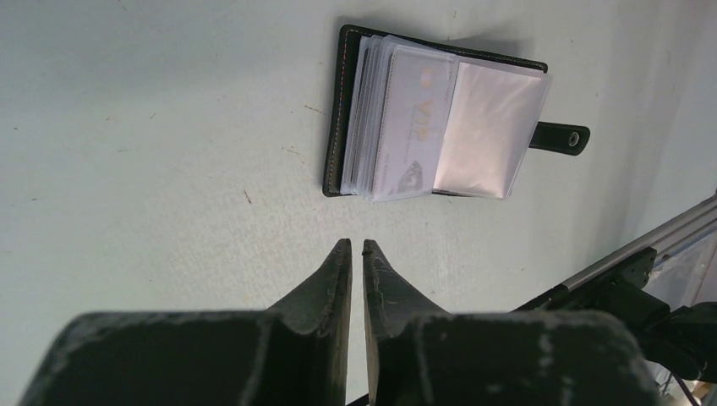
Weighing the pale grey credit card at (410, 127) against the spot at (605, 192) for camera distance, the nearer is the pale grey credit card at (410, 127).
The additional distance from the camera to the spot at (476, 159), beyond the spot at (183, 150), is 65 mm.
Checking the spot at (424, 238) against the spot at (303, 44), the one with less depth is the spot at (303, 44).
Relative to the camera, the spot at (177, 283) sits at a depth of 225 mm.
